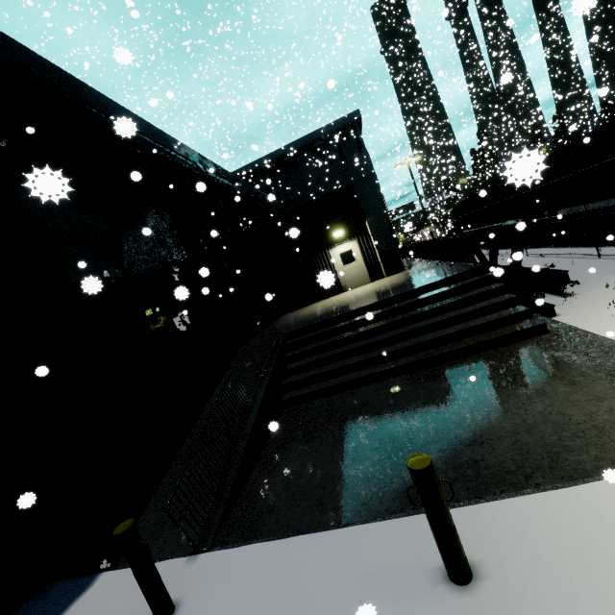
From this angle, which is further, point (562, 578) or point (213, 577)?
point (213, 577)

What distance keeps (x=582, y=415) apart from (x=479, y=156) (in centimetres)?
8351

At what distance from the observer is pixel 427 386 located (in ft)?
21.1

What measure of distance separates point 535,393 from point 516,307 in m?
3.31

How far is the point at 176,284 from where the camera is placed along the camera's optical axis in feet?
38.1

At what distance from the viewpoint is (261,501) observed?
4879 mm

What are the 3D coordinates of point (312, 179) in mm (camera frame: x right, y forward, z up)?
(539, 31359, 13083)

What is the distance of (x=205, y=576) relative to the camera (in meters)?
3.79

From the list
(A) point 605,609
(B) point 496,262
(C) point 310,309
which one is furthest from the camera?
(C) point 310,309

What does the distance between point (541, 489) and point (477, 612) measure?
154cm

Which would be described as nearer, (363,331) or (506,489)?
(506,489)

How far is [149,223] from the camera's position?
11344mm

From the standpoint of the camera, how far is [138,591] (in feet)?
13.0

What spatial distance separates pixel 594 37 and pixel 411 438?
41.9 feet

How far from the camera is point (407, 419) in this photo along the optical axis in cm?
555

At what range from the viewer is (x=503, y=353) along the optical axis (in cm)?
662

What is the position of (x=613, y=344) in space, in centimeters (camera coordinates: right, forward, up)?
(543, 545, -66)

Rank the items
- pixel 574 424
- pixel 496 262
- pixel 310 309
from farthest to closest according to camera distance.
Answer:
pixel 310 309, pixel 496 262, pixel 574 424

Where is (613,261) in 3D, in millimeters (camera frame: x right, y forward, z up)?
(9945, 9992, 1483)

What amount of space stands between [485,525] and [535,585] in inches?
24.3

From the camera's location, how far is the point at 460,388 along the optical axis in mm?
5883

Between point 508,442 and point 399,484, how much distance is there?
5.19 ft

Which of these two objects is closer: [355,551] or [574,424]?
[355,551]
